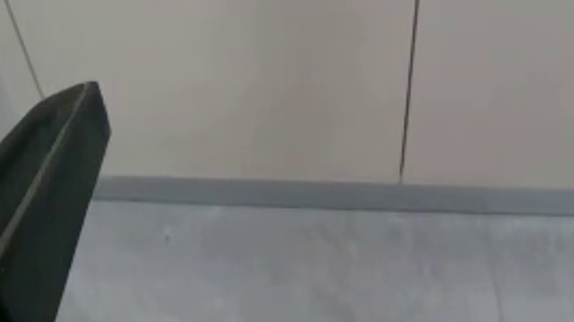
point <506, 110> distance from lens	78.5 cm.
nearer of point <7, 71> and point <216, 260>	Point <7, 71>.
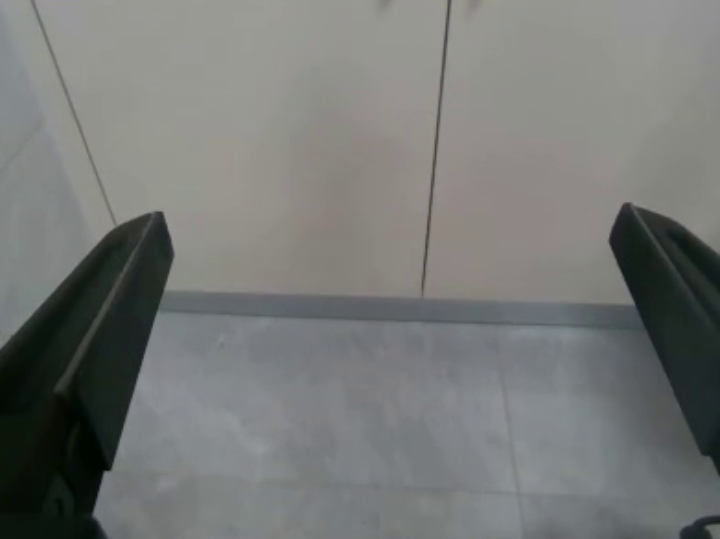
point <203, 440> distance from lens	85.8 cm.
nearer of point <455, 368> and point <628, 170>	Point <628, 170>.
